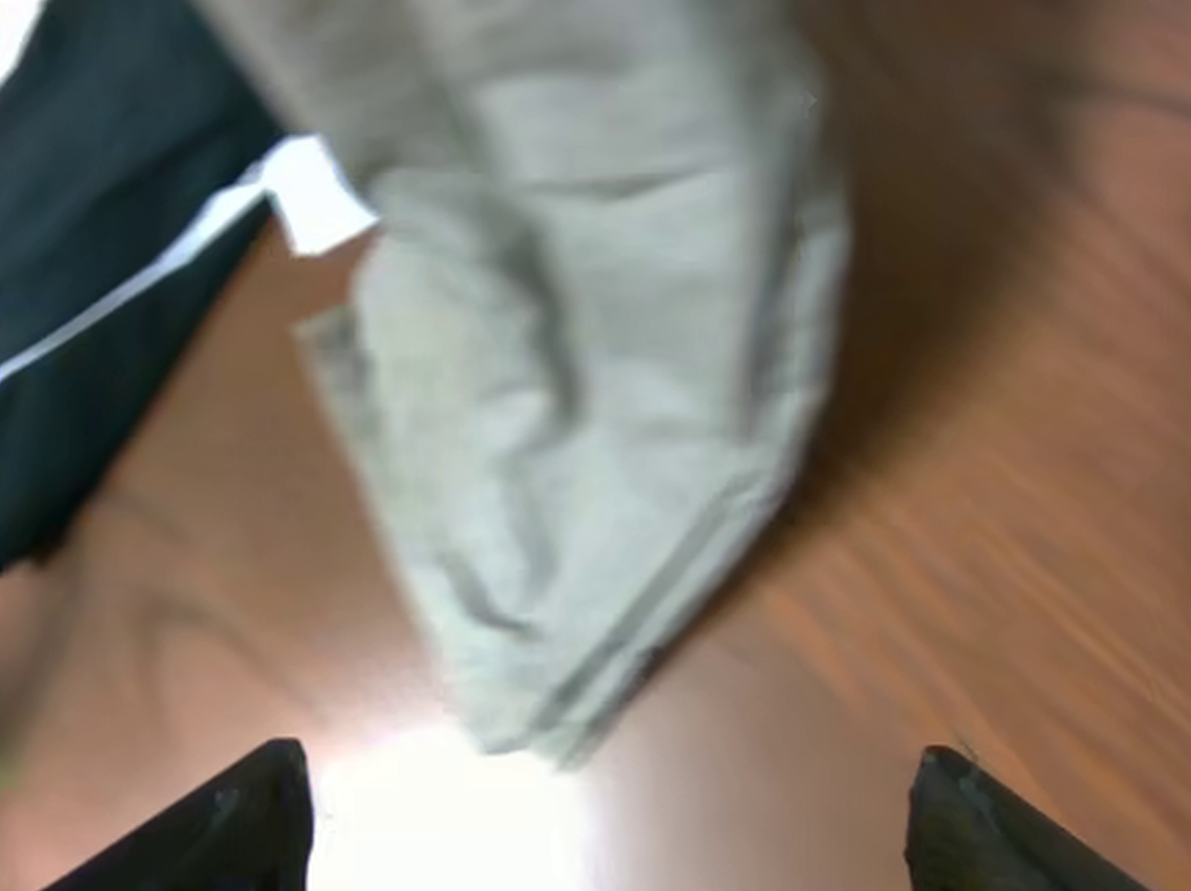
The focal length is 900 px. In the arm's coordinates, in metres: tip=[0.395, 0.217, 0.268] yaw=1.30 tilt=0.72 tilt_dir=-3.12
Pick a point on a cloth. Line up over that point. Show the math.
Cloth: pixel (567, 356)
Going straight down, the gripper lands at: (786, 744)
Offset right in the picture ≈ -0.077 m
Offset up in the picture ≈ 0.153 m
Picture right, in the arm's axes = (cos(yaw), sin(yaw)) = (cos(1.30), sin(1.30)) = (0.267, 0.964)
Picture up, in the arm's axes = (-sin(yaw), cos(yaw)) = (-0.964, 0.267)
Move = offset right × picture right + offset up × picture up = -0.077 × (0.267, 0.964) + 0.153 × (-0.964, 0.267) = (-0.168, -0.033) m
New position = tip + move = (0.395, 0.217) + (-0.168, -0.033) = (0.227, 0.184) m
Distance to move = √((-0.168)² + (-0.033)²) = 0.171 m
Lined up before moving (within 0.02 m)? 0.171 ≥ 0.02, so no
